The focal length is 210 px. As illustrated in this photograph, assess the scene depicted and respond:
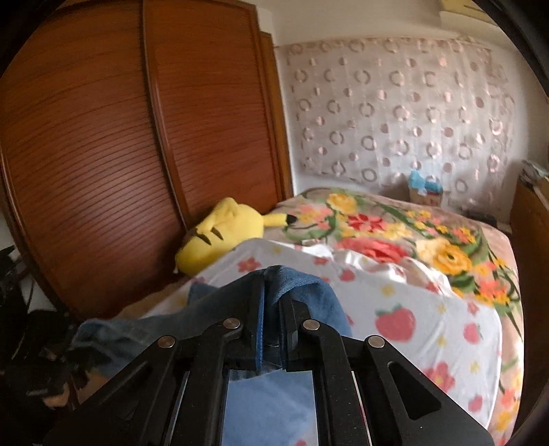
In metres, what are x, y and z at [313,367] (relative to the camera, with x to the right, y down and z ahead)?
(0.016, 0.051, 0.064)

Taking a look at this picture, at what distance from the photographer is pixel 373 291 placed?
0.364 m

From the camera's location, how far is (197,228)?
2.448ft

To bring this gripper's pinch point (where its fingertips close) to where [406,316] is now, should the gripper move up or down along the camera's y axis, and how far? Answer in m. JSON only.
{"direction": "down", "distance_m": 0.122}

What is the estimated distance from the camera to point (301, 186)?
2437 millimetres

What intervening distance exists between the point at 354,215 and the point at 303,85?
1.485 meters

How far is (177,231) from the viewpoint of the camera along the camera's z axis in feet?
3.034

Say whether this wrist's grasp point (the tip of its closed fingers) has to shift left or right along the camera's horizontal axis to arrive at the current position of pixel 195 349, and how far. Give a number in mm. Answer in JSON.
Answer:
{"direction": "left", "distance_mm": 29}

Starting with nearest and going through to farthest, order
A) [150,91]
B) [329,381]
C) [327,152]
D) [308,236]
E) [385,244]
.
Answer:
[329,381] < [150,91] < [385,244] < [308,236] < [327,152]

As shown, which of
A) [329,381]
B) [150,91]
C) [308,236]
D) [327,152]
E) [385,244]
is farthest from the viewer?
[327,152]

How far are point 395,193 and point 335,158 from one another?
0.698 m

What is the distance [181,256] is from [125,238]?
0.928 ft

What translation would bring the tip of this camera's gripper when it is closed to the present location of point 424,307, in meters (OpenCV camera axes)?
(0.291, 0.114, 0.166)

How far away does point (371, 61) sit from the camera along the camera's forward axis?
4.092 ft

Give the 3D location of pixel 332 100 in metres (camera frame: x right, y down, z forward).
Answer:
(0.605, -1.206, 1.682)

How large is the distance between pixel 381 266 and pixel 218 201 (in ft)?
2.609

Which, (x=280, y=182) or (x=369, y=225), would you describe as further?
(x=280, y=182)

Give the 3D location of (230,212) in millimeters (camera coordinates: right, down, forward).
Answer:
(-145, -58, 794)

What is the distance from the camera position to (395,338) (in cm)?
26.6

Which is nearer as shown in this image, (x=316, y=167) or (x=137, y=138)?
(x=137, y=138)

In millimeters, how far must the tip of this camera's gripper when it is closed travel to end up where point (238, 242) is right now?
677

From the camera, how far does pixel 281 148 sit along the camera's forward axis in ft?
4.351

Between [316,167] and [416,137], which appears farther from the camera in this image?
[316,167]

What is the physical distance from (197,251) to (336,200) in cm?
94.6

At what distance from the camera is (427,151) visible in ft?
4.496

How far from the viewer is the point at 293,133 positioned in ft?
7.000

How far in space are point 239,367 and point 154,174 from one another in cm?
89.5
